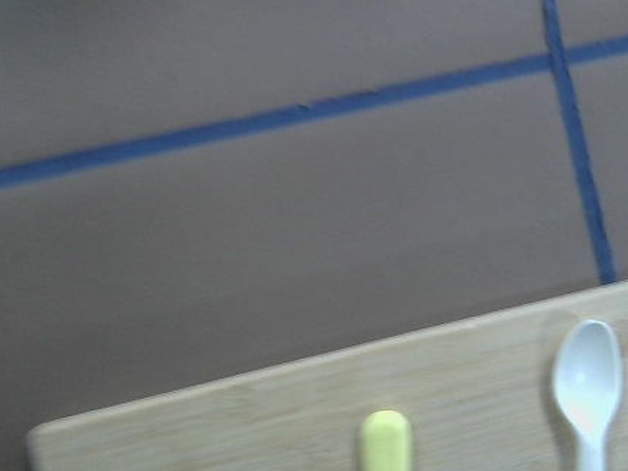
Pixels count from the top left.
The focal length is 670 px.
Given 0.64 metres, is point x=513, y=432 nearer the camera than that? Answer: yes
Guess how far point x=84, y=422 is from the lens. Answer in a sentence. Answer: I'd say 0.308 metres.
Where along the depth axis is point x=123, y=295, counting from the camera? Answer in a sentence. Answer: It's 0.328 metres away.
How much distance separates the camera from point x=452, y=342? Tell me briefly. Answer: About 0.320 metres from the camera.
